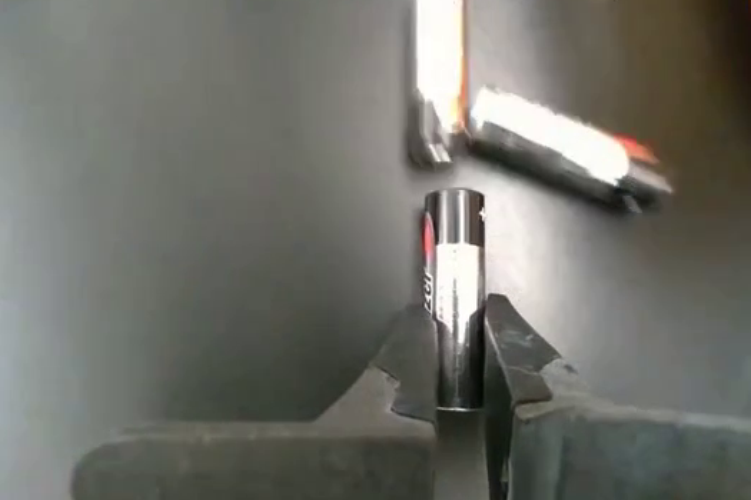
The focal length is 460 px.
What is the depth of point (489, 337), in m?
0.085
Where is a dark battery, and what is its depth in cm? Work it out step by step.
Position in the image: (452, 212)
Edge pixels: (454, 189), (454, 409)
Size in the image = 409 - 189 = 220 px
Real size ≈ 4.6 cm
Depth = focal length × real size / size in the image = 460 × 4.6 / 220 = 9.6 cm
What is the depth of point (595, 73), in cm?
11.7
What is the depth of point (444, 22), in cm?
11.0
